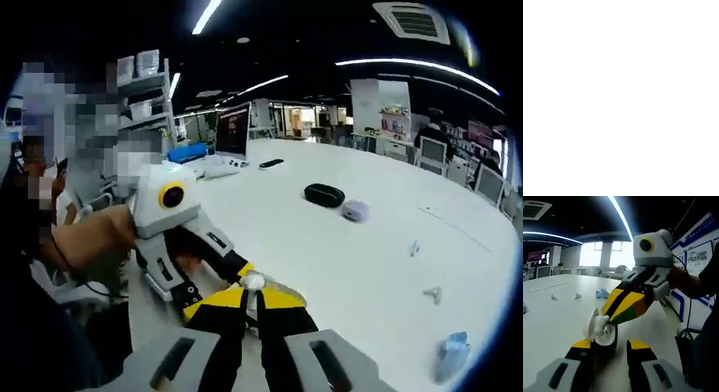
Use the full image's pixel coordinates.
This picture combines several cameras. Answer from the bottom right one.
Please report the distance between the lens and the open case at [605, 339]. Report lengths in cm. 8.6 cm
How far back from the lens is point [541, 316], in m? 0.138 m
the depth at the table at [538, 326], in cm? 10.6 cm
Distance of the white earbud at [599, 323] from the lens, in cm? 8.9 cm
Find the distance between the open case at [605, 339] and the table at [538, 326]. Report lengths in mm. 152 mm
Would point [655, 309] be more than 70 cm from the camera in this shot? nope
